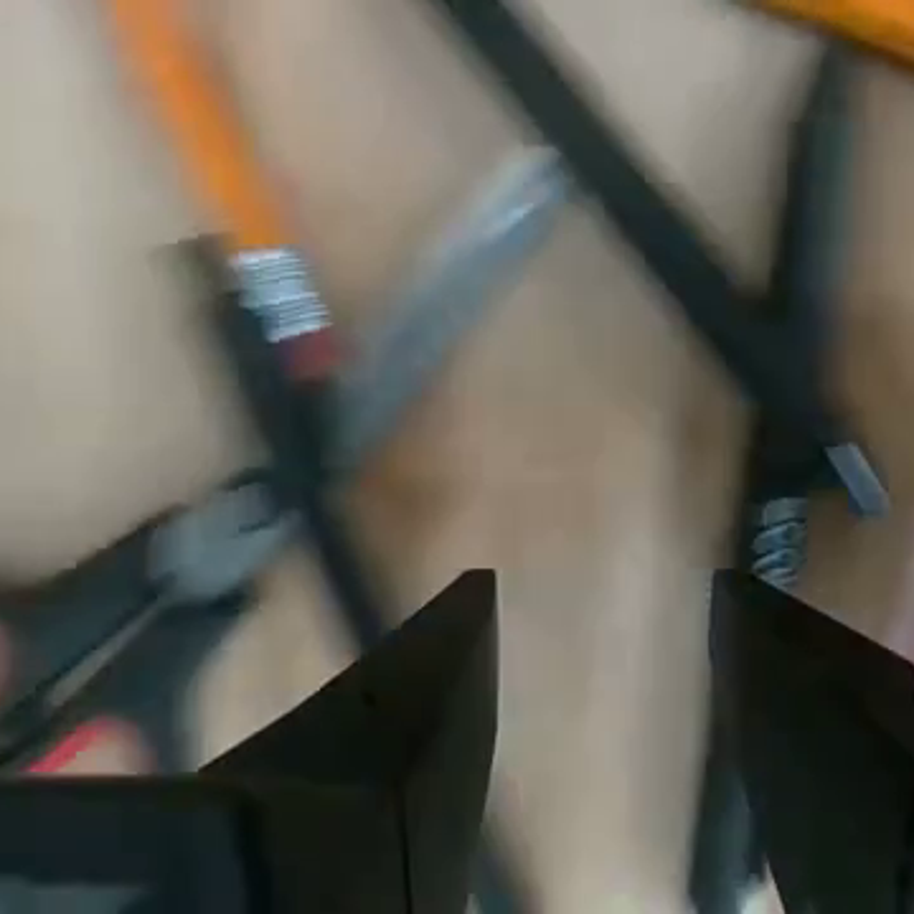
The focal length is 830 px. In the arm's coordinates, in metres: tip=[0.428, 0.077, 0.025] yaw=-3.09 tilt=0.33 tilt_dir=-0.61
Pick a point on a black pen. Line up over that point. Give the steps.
Black pen: pixel (790, 331)
Going straight down, the gripper lands at: (654, 545)
Offset right in the image: about 0.021 m
Offset up in the image: about 0.035 m
Image right, in the arm's axes = (cos(yaw), sin(yaw)) = (cos(-3.09), sin(-3.09)) = (-0.999, -0.052)
Image up, in the arm's axes = (-sin(yaw), cos(yaw)) = (0.052, -0.999)
Move = offset right * image right + offset up * image up = 0.021 * (-0.999, -0.052) + 0.035 * (0.052, -0.999) = (-0.019, -0.036) m
New position = tip + move = (0.428, 0.077) + (-0.019, -0.036) = (0.409, 0.041) m
Length of the move = sqrt((-0.019)^2 + (-0.036)^2) = 0.041 m
Already lined up (within 0.02 m)? 0.041 >= 0.02, so no
